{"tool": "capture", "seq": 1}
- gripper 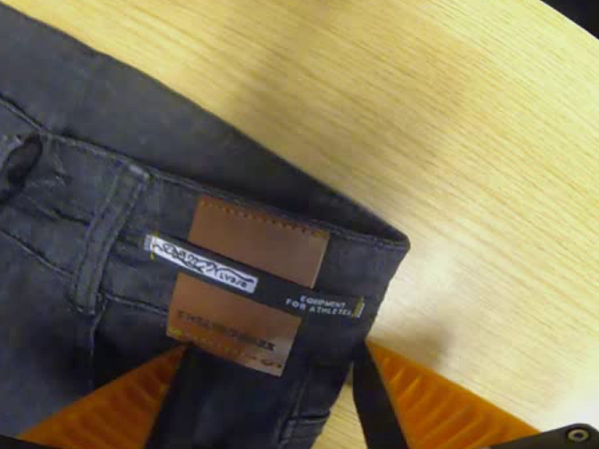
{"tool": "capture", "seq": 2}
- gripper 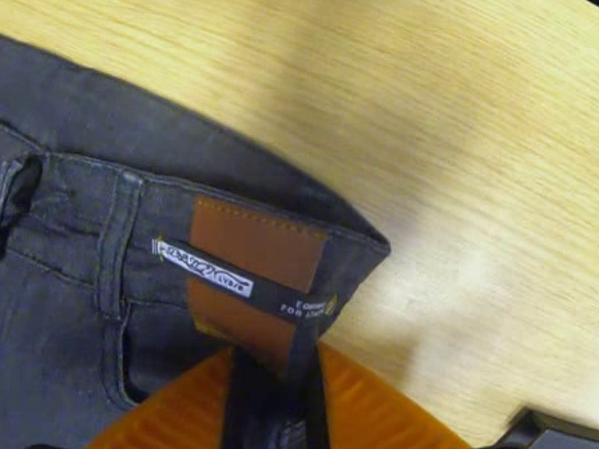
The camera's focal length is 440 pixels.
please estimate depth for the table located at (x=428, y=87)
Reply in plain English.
It's 15.1 centimeters away.
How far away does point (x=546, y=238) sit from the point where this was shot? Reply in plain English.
14.5 centimeters, roughly.
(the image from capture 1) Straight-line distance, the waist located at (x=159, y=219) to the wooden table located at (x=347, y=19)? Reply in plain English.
Around 11.9 centimeters, point to point.
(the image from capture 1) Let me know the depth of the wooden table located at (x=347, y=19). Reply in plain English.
I'd say 15.9 centimeters.
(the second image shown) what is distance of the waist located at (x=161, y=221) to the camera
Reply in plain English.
It's 14.0 centimeters away.
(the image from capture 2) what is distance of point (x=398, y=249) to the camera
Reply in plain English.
15.1 centimeters.
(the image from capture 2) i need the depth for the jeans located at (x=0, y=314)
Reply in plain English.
Estimated at 14.7 centimeters.
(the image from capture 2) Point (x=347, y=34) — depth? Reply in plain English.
About 15.5 centimeters.
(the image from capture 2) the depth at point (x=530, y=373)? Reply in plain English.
Roughly 14.4 centimeters.
